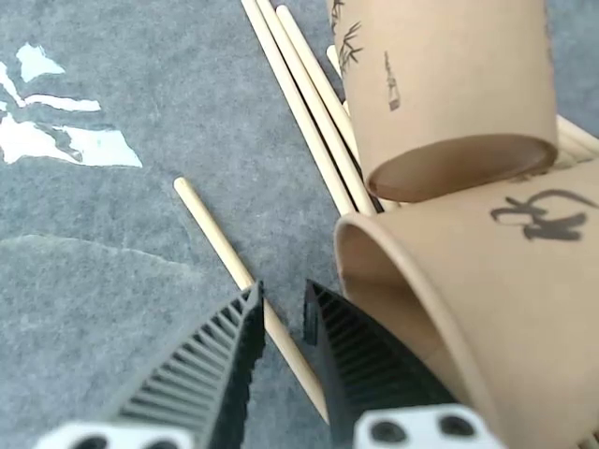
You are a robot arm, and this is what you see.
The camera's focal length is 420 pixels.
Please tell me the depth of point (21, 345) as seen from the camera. It's roughly 14.8 centimeters from the lens.
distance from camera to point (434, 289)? Roughly 7.5 centimeters from the viewpoint.
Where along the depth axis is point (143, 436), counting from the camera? It's roughly 6.9 centimeters from the lens.
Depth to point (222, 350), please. Point (222, 350) sits about 9.7 centimeters away.
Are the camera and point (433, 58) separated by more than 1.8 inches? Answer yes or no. Yes
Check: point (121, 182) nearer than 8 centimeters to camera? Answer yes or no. No
